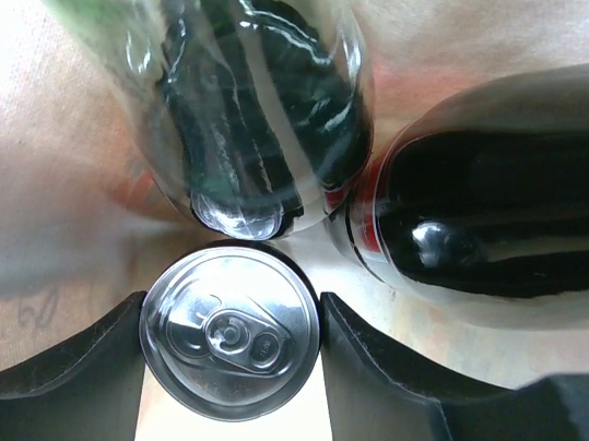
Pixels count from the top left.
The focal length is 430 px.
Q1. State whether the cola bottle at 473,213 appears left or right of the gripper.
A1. right

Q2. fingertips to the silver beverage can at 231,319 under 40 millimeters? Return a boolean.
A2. true

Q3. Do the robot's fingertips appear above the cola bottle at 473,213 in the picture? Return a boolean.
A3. false

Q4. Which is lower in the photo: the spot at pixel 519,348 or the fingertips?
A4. the spot at pixel 519,348

